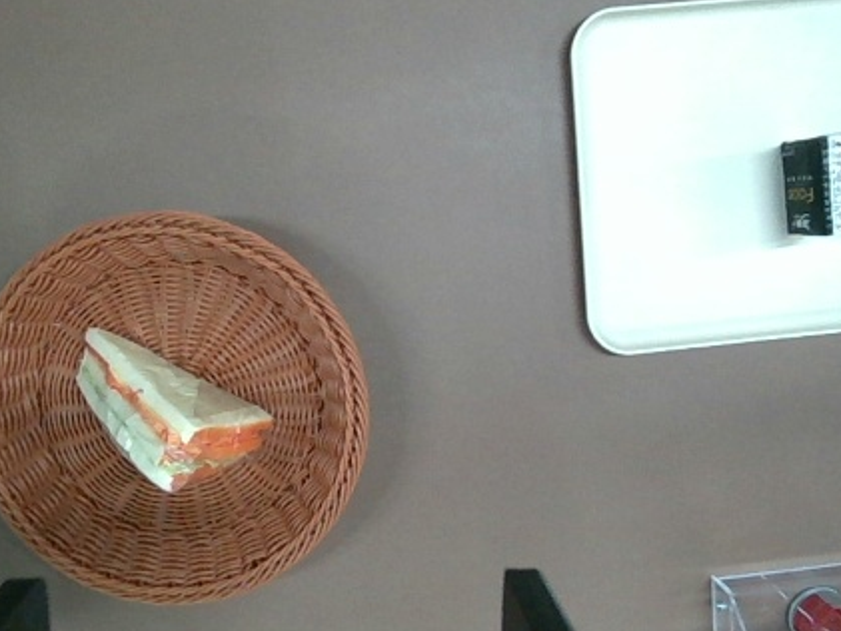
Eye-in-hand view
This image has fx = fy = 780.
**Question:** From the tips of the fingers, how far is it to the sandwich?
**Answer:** About 36.6 centimeters from the sandwich.

